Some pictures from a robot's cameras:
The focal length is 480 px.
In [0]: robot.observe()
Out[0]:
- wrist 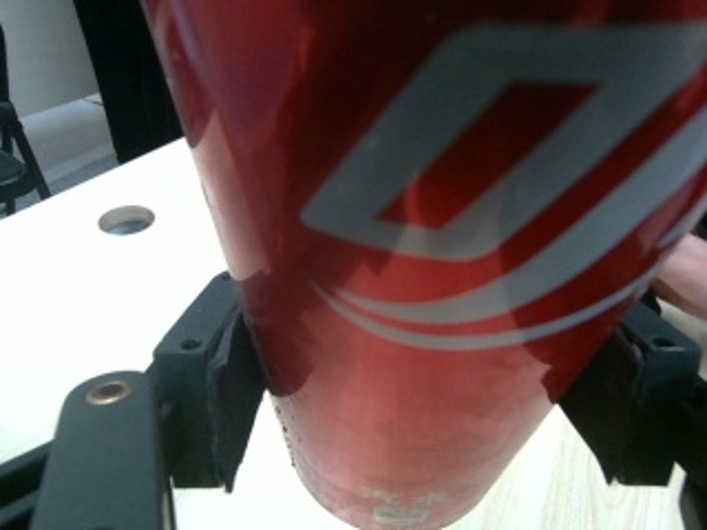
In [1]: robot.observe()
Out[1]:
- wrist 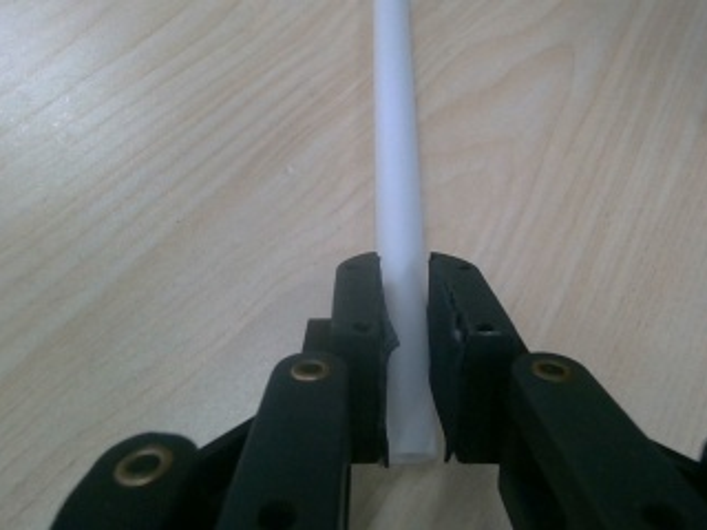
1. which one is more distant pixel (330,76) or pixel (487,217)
Pixel (330,76)
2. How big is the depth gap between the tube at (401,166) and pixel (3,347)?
2.6 centimeters
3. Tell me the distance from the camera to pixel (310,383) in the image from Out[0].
6.6 centimeters
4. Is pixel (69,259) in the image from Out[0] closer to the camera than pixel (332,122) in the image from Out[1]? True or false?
False
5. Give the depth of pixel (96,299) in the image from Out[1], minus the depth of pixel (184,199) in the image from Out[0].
-36.8 centimeters
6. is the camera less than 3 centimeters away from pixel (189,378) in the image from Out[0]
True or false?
False
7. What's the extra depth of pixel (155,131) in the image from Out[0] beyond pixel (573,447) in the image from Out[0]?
115.2 centimeters
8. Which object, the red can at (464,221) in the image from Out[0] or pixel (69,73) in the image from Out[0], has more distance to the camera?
Pixel (69,73) in the image from Out[0]
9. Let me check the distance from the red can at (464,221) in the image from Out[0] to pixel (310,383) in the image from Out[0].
3.6 centimeters
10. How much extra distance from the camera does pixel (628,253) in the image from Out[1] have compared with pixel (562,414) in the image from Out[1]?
6.6 centimeters
